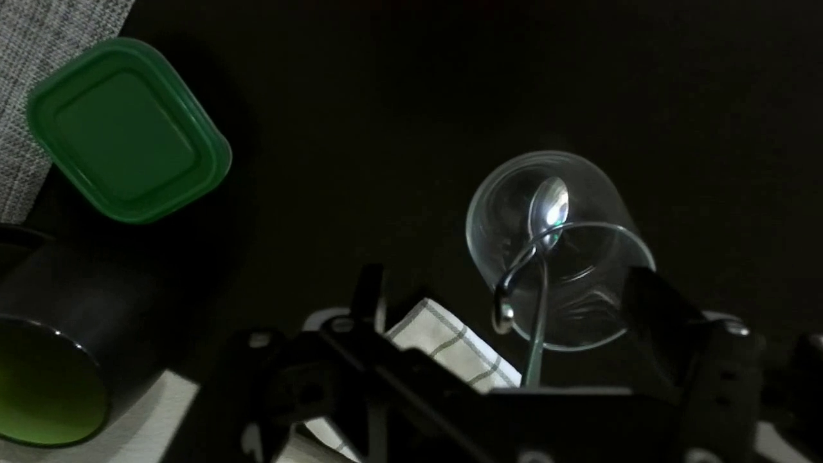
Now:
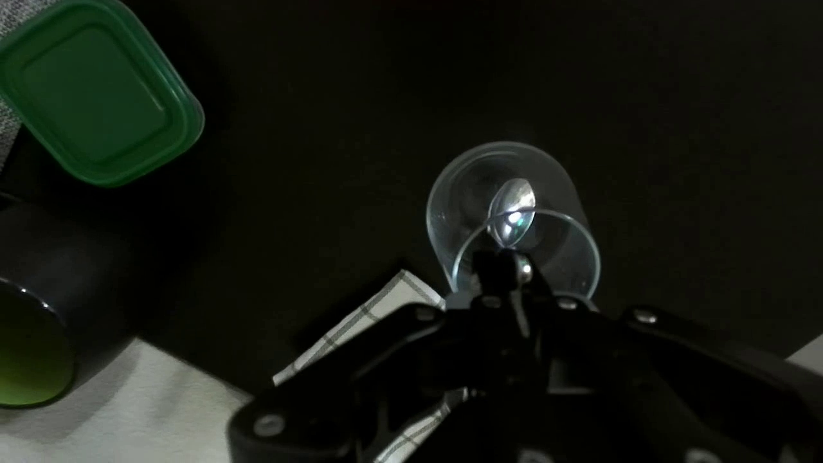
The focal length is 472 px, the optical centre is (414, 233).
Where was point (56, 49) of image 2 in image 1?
[89, 94]
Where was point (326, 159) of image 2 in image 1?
[350, 190]
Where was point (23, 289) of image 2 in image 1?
[57, 332]
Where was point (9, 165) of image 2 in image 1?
[40, 202]
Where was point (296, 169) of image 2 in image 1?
[320, 201]
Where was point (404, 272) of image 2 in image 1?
[426, 301]
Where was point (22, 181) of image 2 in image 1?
[52, 217]
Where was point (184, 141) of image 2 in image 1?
[212, 178]
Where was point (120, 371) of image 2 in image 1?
[146, 402]
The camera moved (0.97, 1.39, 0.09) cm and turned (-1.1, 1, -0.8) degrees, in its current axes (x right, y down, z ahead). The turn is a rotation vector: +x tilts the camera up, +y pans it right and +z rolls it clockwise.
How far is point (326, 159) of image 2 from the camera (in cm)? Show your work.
In image 1: (350, 190)
Lens distortion: small
With the camera's turn undone = (350, 190) rotated by (1.1, -1, 0.8) degrees = (342, 180)
Shift in y = 180 - 159 = 21 px
Pixels from centre = 180 - 233 = -53 px
Depth = (focal length * move down - pixels from centre * move ahead) / shift = (472 * 1.39 - (-53) * 0.09) / 21 = (656.08 - (-4.77)) / 21 = 660.85 / 21 = 31.5 cm
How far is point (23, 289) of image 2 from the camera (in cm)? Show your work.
In image 1: (57, 332)
Lens distortion: small
With the camera's turn undone = (57, 332) rotated by (1.1, -1, 0.8) degrees = (44, 319)
Shift in y = 319 - 289 = 30 px
Pixels from centre = 319 - 233 = 86 px
Depth = (focal length * move down - pixels from centre * move ahead) / shift = (472 * 1.39 - 86 * 0.09) / 30 = (656.08 - 7.74) / 30 = 648.34 / 30 = 21.6 cm
